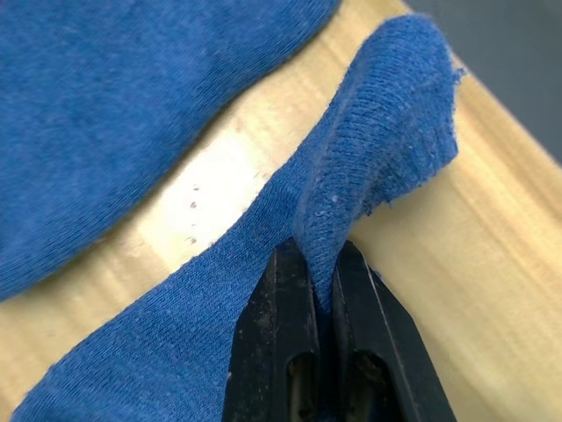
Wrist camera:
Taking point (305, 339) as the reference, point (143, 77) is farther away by four centimetres.
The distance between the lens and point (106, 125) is ten centimetres.
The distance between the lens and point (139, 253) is eleven centimetres.
